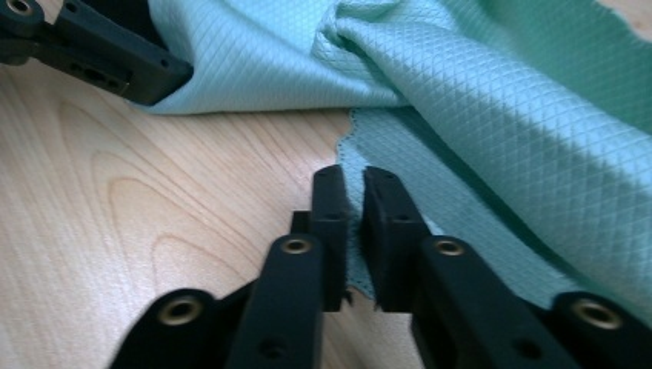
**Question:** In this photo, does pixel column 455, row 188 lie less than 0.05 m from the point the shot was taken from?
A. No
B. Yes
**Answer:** A

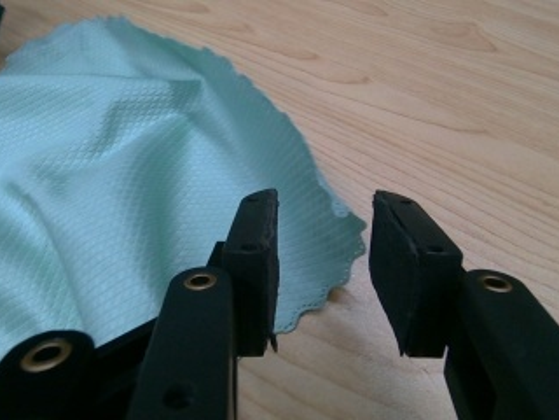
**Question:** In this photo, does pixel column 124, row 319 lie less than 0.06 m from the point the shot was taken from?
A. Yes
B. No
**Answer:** B

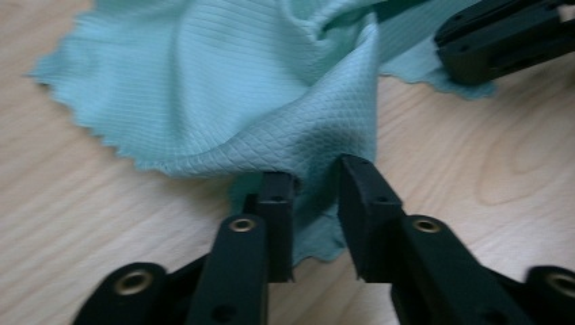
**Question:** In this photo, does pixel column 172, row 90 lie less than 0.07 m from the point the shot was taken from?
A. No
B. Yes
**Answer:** A

